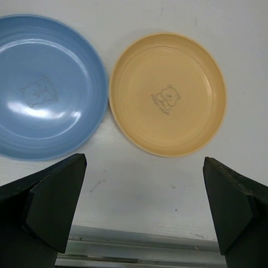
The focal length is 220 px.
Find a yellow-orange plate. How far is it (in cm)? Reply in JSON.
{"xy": [168, 94], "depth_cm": 36.7}
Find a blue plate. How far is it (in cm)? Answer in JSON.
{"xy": [35, 86], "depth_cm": 31.1}
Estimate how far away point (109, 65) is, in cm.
34.5
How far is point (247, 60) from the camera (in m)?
0.417
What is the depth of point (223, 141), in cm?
39.8
